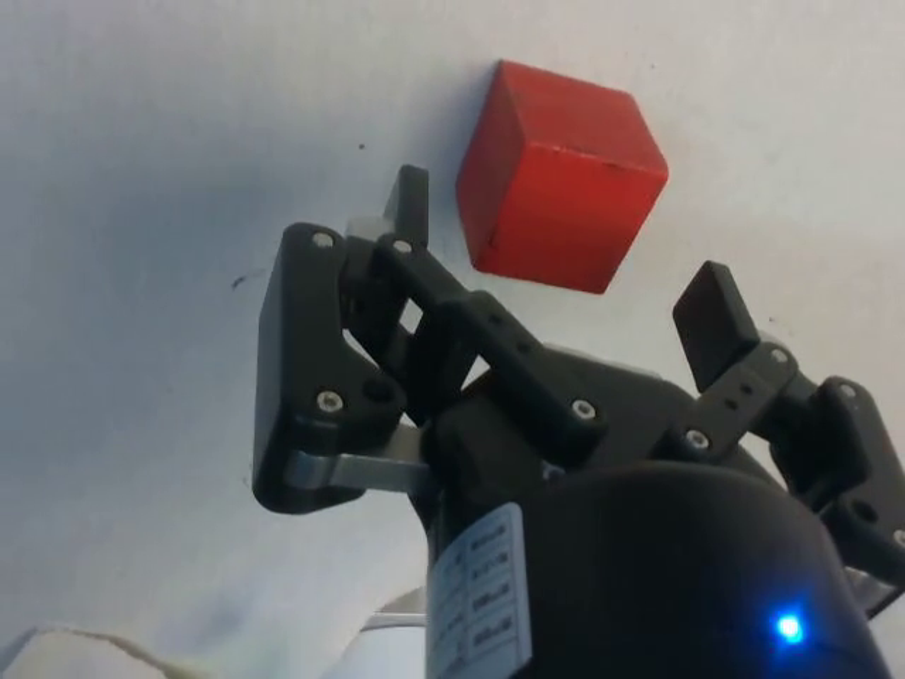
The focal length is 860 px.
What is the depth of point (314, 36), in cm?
27.1
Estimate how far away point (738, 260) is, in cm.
35.5
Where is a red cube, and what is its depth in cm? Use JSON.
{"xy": [559, 173], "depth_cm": 25.7}
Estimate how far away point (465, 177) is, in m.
0.302
